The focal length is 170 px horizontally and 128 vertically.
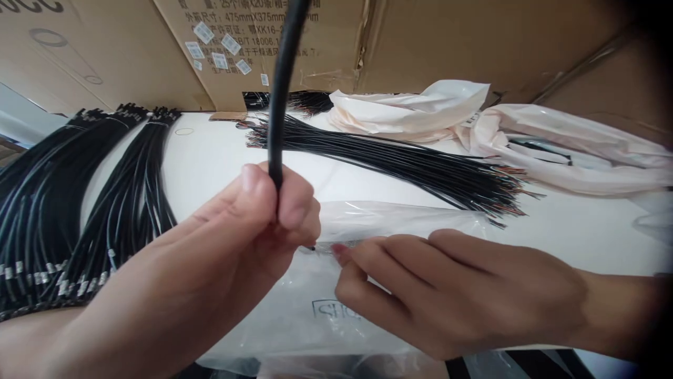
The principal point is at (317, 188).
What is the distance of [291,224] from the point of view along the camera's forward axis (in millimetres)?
63

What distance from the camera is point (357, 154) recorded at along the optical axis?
33.5 cm

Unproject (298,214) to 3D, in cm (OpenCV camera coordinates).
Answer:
(-0.7, 1.3, 6.3)

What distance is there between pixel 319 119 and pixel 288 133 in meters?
0.145

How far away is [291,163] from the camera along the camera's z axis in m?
0.339

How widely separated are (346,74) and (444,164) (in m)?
0.338

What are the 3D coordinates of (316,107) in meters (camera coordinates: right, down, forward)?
(0.003, -0.306, 0.470)

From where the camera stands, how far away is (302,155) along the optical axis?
1.159 ft

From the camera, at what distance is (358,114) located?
356 millimetres

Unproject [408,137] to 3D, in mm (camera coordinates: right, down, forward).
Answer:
(213, -159, 384)

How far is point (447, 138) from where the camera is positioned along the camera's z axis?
0.396 metres

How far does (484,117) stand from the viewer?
340mm

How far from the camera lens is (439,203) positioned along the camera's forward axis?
282 mm

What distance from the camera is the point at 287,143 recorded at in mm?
360
